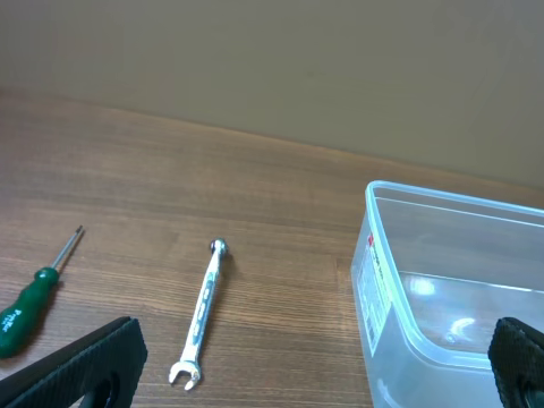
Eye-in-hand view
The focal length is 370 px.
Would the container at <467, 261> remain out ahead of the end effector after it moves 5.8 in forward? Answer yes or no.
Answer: Yes
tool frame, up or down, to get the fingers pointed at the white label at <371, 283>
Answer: Down
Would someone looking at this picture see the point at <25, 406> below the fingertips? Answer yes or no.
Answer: Yes
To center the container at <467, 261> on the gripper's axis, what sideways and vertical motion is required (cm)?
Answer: Right: 15.2 cm / down: 14.8 cm
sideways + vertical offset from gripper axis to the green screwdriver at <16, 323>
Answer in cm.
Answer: Left: 20.0 cm / down: 10.3 cm
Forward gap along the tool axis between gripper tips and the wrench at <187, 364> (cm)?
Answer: 10.3 cm
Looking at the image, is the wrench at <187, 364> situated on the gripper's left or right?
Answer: Left
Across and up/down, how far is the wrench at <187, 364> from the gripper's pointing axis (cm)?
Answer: Left: 8.9 cm / down: 13.3 cm
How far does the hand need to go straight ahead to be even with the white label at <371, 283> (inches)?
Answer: 5.9 in
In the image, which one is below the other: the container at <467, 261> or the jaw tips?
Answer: The jaw tips
